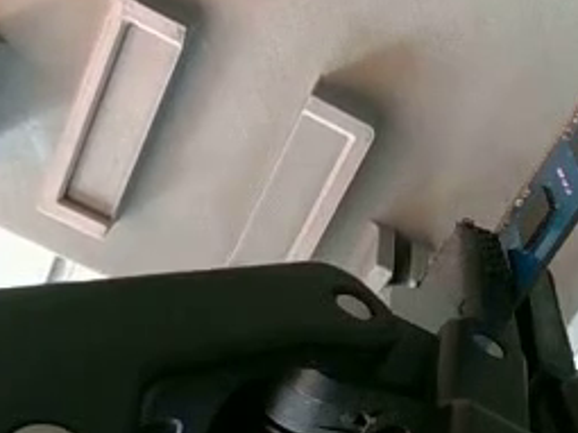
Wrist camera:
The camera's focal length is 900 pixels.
To grasp the grey holder block at pixel (x=139, y=48), the gripper must open about 2 centimetres.
